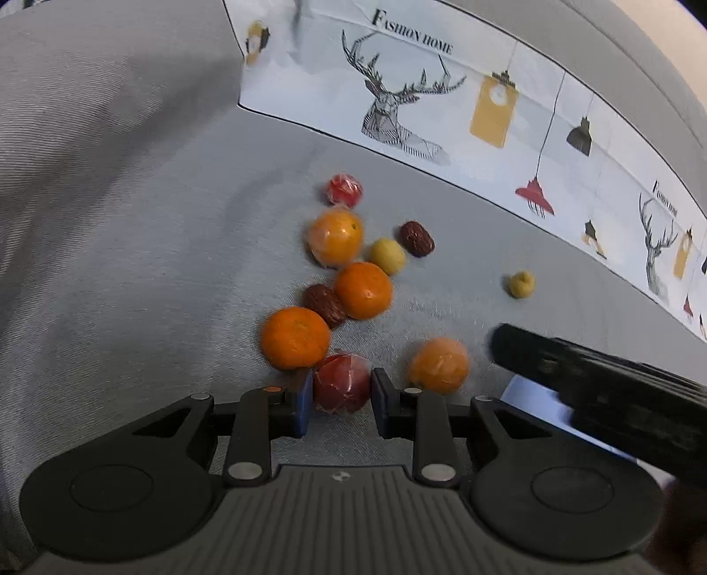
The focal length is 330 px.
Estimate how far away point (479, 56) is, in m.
0.365
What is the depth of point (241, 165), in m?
0.268
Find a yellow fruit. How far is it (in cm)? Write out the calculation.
Position in the image: (387, 256)
Opposite edges: (371, 243), (404, 266)
Span in pixels = √((404 − 371)² + (266 − 243)²) = 40 px
Physical span ≈ 3.0 cm
Depth = focal length × physical span ÷ span in pixels = 330 × 3.0 ÷ 40 = 24.8 cm
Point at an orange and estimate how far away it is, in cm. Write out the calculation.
Position in the image: (295, 339)
Opposite edges: (259, 338), (330, 338)
Span in pixels = 330 − 259 = 71 px
Physical span ≈ 3.9 cm
Depth = focal length × physical span ÷ span in pixels = 330 × 3.9 ÷ 71 = 18.1 cm
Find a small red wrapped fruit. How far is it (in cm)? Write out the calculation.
Position in the image: (345, 190)
Opposite edges: (325, 186), (362, 193)
Span in pixels = √((362 − 325)² + (193 − 186)²) = 38 px
Physical span ≈ 3.1 cm
Depth = focal length × physical span ÷ span in pixels = 330 × 3.1 ÷ 38 = 26.9 cm
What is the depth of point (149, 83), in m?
0.157
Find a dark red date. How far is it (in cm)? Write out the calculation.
Position in the image: (324, 304)
Opposite edges: (305, 288), (346, 320)
Span in pixels = √((346 − 305)² + (320 − 288)²) = 52 px
Physical span ≈ 3.2 cm
Depth = focal length × physical span ÷ span in pixels = 330 × 3.2 ÷ 52 = 20.3 cm
